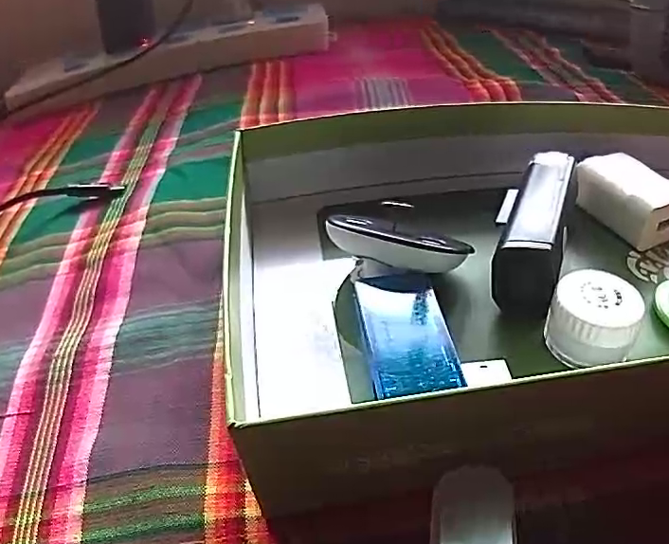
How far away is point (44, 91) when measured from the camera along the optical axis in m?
0.401

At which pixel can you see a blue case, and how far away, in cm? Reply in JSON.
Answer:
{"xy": [406, 339], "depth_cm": 14.9}

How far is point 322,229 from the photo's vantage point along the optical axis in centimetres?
22.2

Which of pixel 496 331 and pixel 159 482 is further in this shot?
pixel 496 331

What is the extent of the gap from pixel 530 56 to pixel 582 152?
205 mm

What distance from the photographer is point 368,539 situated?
12.4 cm

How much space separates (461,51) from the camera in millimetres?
414

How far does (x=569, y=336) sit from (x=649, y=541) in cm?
6.1

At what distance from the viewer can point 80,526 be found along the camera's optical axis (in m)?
0.135

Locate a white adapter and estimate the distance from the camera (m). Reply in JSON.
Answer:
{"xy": [634, 198], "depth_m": 0.195}

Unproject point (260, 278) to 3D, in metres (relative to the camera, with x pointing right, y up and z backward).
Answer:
(-0.026, -0.002, -0.203)

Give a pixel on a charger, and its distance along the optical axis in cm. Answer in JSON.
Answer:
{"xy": [124, 9], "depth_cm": 40.4}

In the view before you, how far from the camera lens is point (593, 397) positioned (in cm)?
11.6

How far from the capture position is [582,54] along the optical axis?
421 mm

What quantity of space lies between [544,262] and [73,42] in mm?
503

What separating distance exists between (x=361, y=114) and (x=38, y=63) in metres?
0.426

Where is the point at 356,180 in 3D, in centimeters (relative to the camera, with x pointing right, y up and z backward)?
(0.8, 3.8, -24.0)

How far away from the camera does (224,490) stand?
0.452ft

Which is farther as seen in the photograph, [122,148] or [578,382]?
[122,148]

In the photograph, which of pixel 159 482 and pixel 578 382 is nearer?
pixel 578 382
